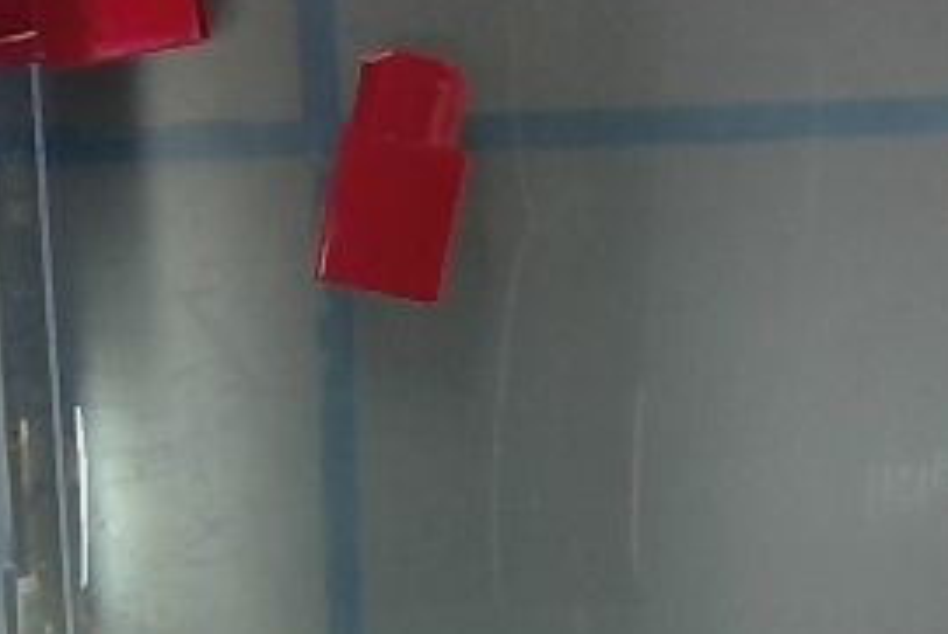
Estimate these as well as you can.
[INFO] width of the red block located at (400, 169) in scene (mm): 30
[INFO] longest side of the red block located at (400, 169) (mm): 58
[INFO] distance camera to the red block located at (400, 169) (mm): 381
